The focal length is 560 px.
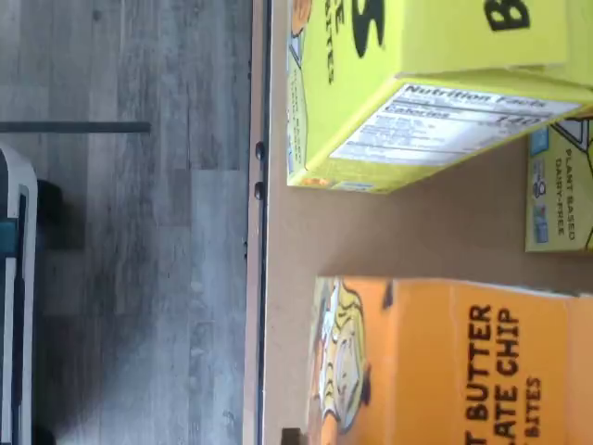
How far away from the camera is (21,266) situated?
652mm

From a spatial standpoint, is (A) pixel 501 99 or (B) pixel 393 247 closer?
(A) pixel 501 99

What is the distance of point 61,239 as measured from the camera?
0.93 metres

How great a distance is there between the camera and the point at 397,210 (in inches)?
10.37

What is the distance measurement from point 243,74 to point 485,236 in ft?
2.63

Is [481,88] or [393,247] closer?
[481,88]

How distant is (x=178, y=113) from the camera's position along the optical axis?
3.191 ft

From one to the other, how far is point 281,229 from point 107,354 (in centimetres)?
76.2

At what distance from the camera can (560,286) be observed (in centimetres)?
26.6

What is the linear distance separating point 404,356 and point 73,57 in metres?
1.00

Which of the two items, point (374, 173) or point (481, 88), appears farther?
point (374, 173)

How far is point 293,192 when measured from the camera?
10.18 inches

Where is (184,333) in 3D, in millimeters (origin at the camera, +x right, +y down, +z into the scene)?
(-201, 169, 940)

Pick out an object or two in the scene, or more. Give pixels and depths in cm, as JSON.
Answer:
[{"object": "tan shelf board", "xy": [418, 233], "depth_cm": 26.4}]

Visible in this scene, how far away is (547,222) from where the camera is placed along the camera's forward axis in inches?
9.94

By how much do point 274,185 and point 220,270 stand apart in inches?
28.21

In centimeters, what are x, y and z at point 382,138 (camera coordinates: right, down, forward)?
(2.3, -2.7, 16.2)

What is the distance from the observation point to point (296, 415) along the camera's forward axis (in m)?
0.25
